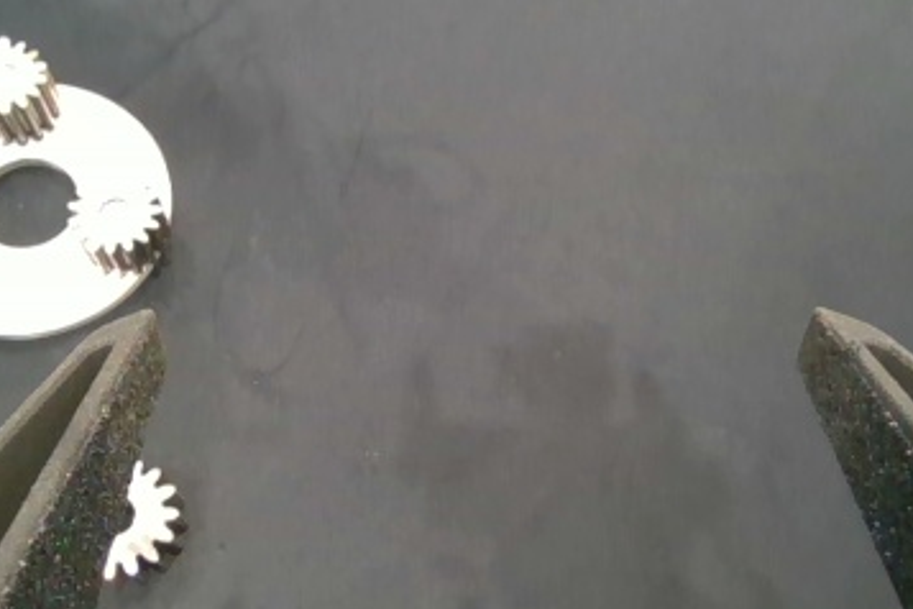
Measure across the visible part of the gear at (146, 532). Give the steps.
Real span ≈ 4.1 cm
Opposite edges: (133, 577), (162, 481)
Span in pixels = √((162 − 133)² + (577 − 481)²) = 100 px
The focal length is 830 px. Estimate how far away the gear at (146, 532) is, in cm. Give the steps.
Depth = focal length × real span / span in pixels = 830 × 4.1 / 100 = 34.0 cm
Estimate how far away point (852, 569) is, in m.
0.395
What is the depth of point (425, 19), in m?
0.473
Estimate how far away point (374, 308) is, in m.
0.414
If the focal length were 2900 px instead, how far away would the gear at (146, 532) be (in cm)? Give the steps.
Depth = focal length × real span / span in pixels = 2900 × 4.1 / 100 = 118.9 cm
